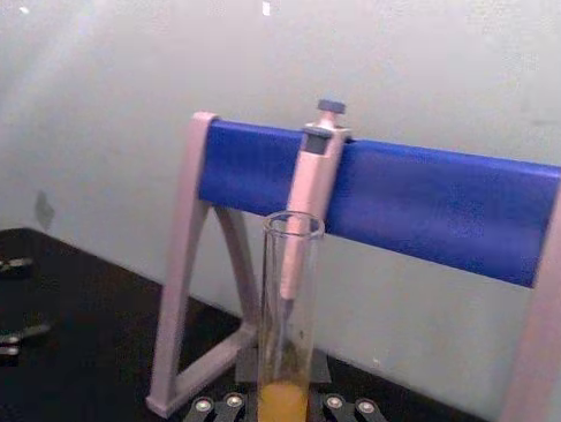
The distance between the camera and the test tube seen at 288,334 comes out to 0.126 m.
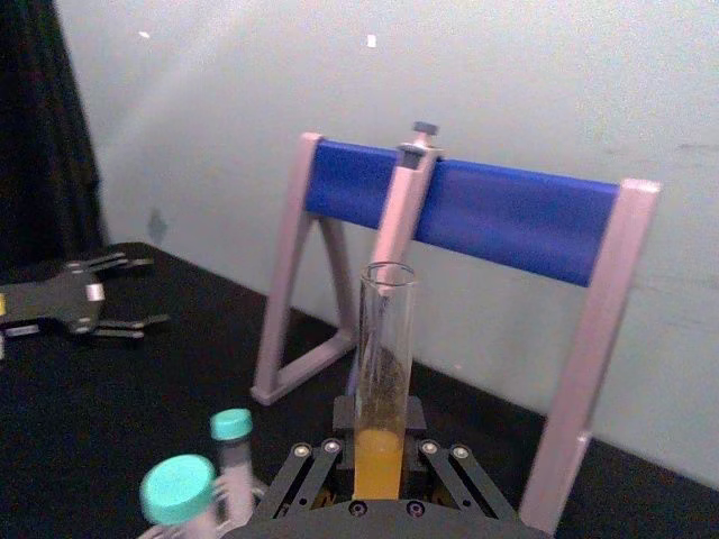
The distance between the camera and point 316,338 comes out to 0.595 m.
